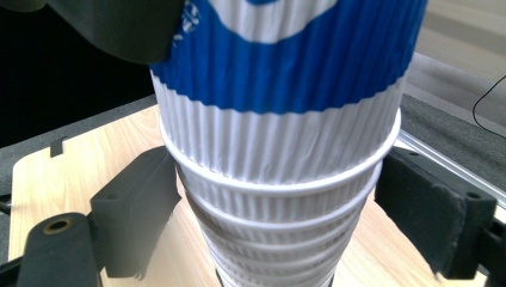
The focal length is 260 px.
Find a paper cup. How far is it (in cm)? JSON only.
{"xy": [279, 78], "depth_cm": 4.6}
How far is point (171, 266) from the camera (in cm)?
32.9
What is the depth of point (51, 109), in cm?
125.3
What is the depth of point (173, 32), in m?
0.045
